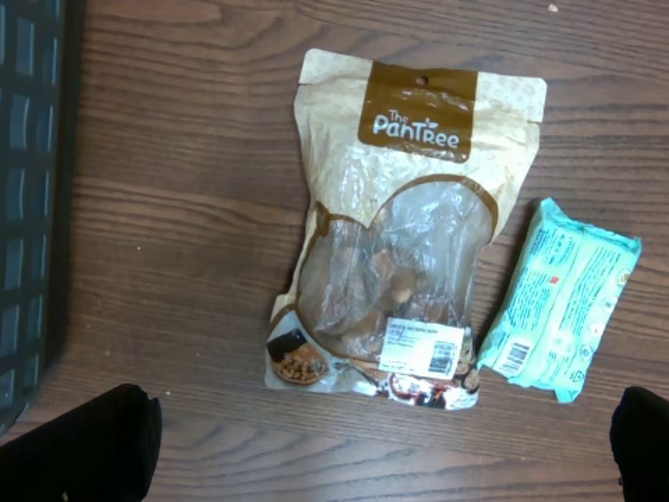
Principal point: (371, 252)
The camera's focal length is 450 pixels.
Relative to the camera, what is the 3D location of the beige Pantree snack pouch? Give three values in cm along the axes x right, y up, z forward.
Answer:
(3.0, 7.1, 28.0)
From the gripper camera's point of view, where exactly is the teal packet? Please answer with x, y, z in cm using the axes x right, y up, z forward.
Answer:
(13.4, -0.4, 29.2)
